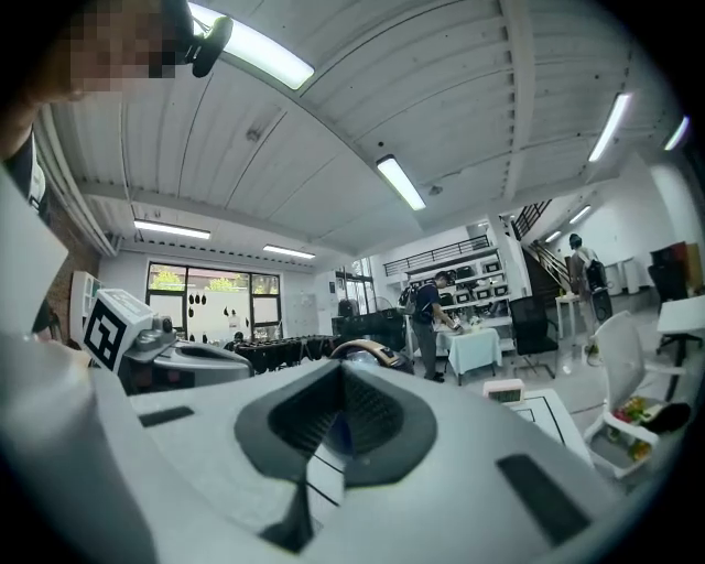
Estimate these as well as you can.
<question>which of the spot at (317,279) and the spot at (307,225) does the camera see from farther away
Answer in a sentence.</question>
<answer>The spot at (317,279) is the more distant one.</answer>
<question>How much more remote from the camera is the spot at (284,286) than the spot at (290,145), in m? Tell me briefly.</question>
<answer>3.05 m, approximately.</answer>
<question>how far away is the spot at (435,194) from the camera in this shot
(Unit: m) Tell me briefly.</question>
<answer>Approximately 1.90 m.</answer>
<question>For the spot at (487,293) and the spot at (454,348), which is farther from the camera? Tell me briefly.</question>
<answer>Farther: the spot at (487,293)</answer>
